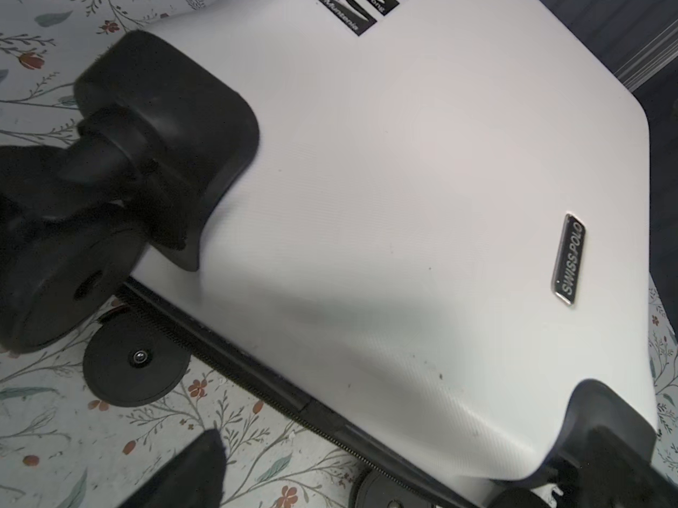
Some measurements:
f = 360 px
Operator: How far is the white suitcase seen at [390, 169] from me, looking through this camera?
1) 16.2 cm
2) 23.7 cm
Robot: 1)
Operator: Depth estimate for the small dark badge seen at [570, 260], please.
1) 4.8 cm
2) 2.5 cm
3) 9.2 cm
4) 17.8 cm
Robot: 4)
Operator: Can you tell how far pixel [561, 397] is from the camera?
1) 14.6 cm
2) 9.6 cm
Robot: 1)
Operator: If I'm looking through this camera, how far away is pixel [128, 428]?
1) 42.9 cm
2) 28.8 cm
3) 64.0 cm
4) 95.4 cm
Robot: 2)
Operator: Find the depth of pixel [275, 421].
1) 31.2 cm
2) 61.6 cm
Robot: 1)
